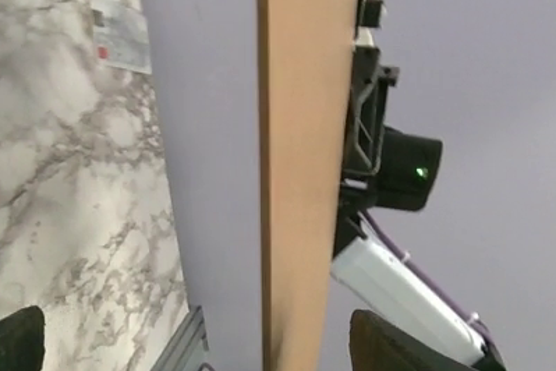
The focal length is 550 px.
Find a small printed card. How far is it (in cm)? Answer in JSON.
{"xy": [119, 25], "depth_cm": 71.8}
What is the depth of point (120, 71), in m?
0.718
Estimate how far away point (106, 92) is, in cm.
67.5
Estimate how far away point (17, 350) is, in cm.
12.7
